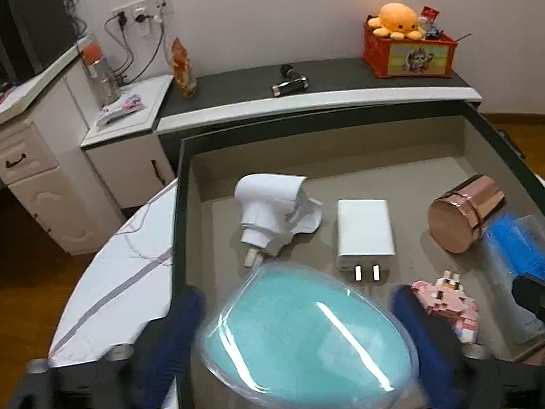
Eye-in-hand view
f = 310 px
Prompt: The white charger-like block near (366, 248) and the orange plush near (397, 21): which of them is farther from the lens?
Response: orange plush

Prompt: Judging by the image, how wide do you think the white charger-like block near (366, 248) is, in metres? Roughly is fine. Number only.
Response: 0.04

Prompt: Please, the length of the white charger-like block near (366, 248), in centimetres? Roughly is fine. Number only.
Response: 6

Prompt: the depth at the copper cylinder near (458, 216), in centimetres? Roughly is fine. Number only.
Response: 20

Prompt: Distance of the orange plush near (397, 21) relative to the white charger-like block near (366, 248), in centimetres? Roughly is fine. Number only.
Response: 101

